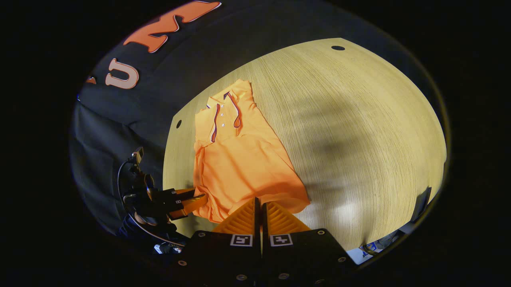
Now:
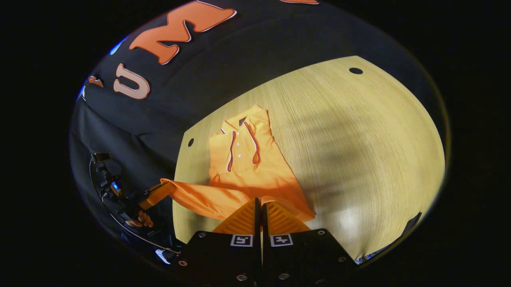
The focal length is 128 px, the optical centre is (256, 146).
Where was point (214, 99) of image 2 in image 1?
[201, 80]
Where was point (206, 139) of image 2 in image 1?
[192, 118]
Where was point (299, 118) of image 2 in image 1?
[280, 86]
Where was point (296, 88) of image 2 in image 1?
[278, 63]
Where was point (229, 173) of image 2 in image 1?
[213, 144]
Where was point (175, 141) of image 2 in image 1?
[164, 126]
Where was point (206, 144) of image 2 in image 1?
[193, 122]
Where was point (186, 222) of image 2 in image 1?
hidden
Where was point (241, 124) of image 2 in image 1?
[225, 97]
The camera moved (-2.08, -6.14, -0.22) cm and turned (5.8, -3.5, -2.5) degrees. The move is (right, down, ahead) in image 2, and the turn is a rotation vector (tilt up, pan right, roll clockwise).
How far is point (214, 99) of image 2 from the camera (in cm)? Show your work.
In image 1: (201, 80)
Lens distortion: too large to triangulate
Depth ≈ 54.1 cm
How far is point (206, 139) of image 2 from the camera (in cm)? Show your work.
In image 1: (192, 118)
Lens distortion: too large to triangulate
Depth ≈ 50.8 cm
